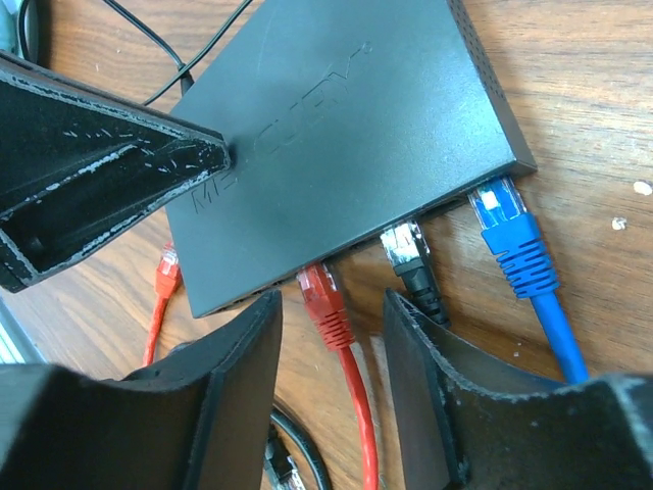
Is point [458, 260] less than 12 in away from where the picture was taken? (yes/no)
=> yes
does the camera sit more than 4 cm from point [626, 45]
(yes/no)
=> yes
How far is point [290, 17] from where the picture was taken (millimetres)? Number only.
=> 144
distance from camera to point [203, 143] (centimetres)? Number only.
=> 15.4
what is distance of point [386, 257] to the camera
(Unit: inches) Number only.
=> 6.1
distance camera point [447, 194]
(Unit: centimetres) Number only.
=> 11.2
